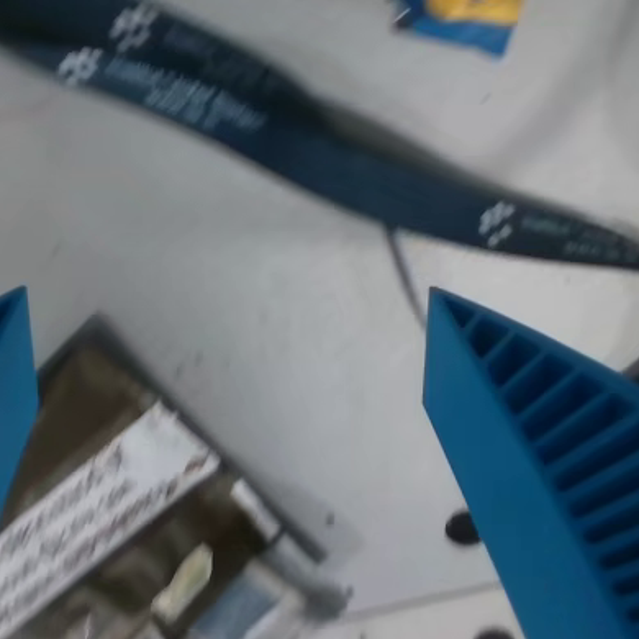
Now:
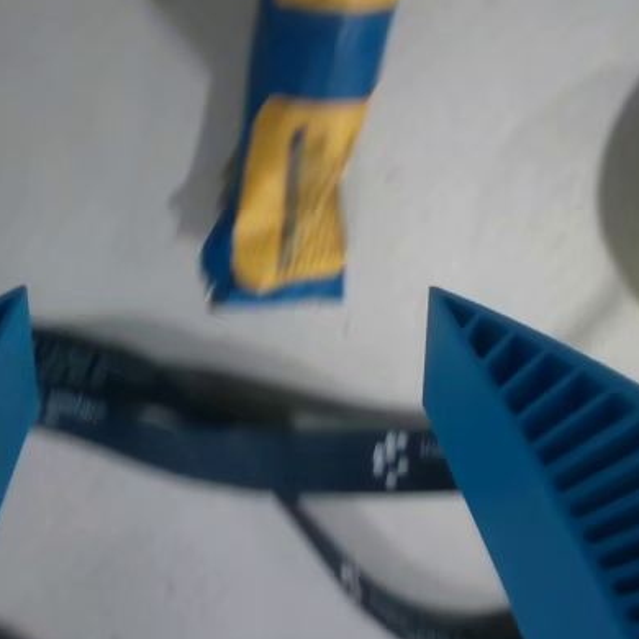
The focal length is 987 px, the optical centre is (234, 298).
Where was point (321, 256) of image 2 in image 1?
[505, 2]
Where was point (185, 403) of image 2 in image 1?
[334, 132]
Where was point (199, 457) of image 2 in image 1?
[337, 181]
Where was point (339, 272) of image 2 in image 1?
[510, 28]
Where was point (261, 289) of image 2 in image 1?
[449, 17]
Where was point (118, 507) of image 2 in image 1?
[239, 228]
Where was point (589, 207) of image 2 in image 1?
out of view
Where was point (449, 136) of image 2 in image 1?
out of view
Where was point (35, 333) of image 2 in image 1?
[215, 40]
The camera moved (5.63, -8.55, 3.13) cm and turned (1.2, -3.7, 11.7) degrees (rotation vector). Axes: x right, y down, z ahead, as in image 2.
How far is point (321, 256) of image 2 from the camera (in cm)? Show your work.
Same point in image 1: (505, 2)
Lens distortion: small
With the camera's turn undone = (505, 2) rotated by (-1.2, 3.7, -11.7) degrees = (507, -37)
Disparity in y = -37 − 256 = -293 px
Pixels from centre = -37 − 298 = -335 px
Depth = (focal length × move down − pixels from centre × move ahead) / disparity = (987 × (-8.55) − (-335) × 3.13) / (-293) = (-8438.85 − (-1048.55)) / (-293) = -7390.3 / (-293) = 25.2 cm
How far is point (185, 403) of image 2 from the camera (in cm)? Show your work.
Same point in image 1: (334, 132)
Lens distortion: small
With the camera's turn undone = (334, 132) rotated by (-1.2, 3.7, -11.7) degrees = (364, 129)
Disparity in y = 129 − 403 = -274 px
Pixels from centre = 129 − 298 = -169 px
Depth = (focal length × move down − pixels from centre × move ahead) / disparity = (987 × (-8.55) − (-169) × 3.13) / (-274) = (-8438.85 − (-528.97)) / (-274) = -7909.88 / (-274) = 28.9 cm
